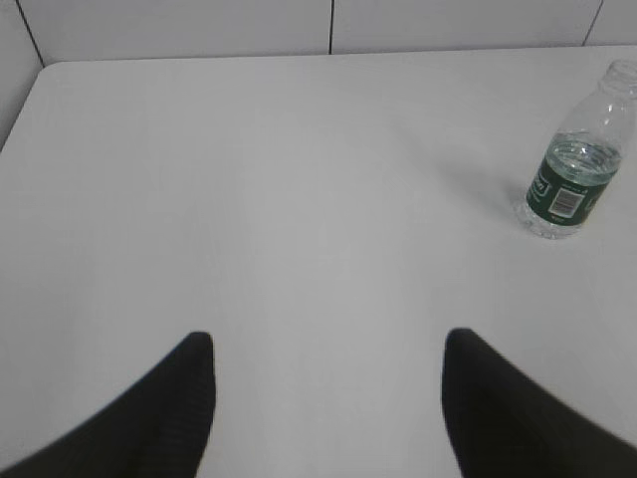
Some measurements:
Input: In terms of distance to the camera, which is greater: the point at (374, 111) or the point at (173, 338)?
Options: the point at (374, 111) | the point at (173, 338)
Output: the point at (374, 111)
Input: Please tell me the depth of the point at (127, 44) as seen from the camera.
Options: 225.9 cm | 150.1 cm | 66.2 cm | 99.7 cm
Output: 66.2 cm
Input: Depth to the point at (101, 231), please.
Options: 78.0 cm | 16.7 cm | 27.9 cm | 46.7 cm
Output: 46.7 cm
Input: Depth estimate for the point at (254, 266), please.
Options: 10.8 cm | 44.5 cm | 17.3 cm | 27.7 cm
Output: 44.5 cm
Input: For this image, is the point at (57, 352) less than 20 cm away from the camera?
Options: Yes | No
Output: No
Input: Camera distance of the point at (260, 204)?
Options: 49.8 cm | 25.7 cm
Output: 49.8 cm
